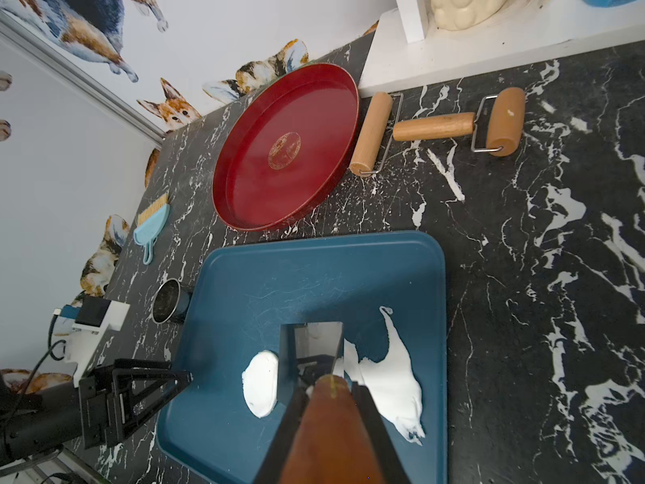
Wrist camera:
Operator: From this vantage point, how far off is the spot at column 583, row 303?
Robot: ~20.2 centimeters
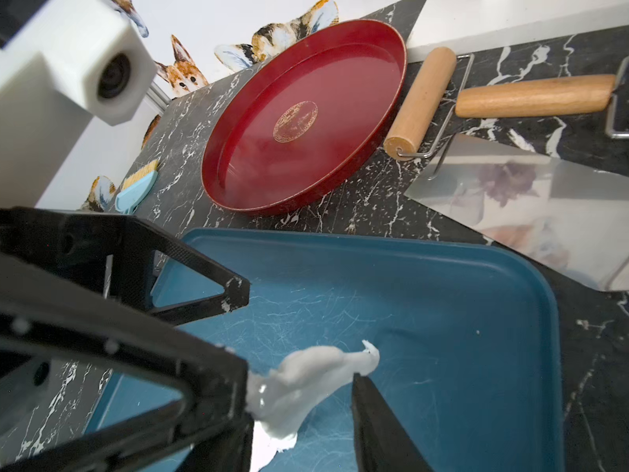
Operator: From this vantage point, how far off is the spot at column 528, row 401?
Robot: ~14.1 centimeters
